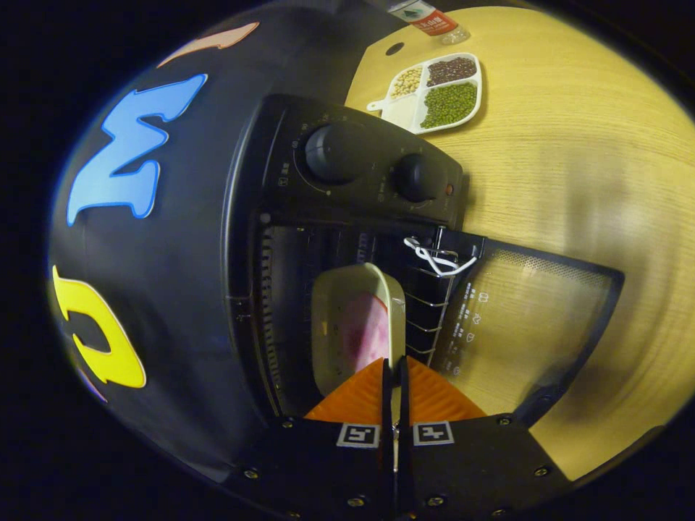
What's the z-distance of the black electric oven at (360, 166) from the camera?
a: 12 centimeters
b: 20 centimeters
a: 12 centimeters
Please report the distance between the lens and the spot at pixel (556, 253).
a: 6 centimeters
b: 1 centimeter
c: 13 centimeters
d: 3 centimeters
c: 13 centimeters
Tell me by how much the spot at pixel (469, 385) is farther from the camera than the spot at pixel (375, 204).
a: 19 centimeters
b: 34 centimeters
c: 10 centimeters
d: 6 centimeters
d: 6 centimeters
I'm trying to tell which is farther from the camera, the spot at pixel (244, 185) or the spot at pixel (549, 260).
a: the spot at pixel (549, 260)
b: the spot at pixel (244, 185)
a: the spot at pixel (549, 260)
